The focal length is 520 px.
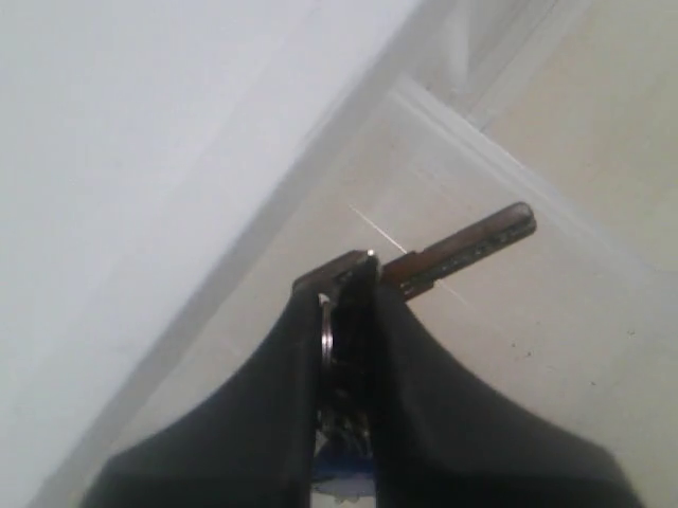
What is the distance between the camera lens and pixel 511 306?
32.8cm

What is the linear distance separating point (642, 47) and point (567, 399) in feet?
0.742

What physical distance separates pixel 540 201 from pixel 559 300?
0.063 m

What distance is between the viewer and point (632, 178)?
32.3cm

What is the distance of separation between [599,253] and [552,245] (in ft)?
0.087

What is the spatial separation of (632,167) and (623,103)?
4.3cm

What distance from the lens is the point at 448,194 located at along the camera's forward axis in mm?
350

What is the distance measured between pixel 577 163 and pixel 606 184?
2.1cm

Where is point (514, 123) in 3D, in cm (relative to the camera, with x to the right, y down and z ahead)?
(11.8, -7.1, 34.9)

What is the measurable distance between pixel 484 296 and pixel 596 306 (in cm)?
6.4

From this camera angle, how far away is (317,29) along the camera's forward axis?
0.441 ft

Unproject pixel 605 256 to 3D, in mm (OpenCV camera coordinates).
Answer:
(163, 16, 319)

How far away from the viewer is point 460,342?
331 millimetres

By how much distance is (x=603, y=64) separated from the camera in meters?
0.341

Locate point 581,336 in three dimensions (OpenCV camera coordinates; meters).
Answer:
(0.146, 0.063, 0.314)

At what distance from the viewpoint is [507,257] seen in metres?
0.335

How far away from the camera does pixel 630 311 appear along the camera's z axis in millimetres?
310

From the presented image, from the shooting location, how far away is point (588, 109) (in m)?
0.338
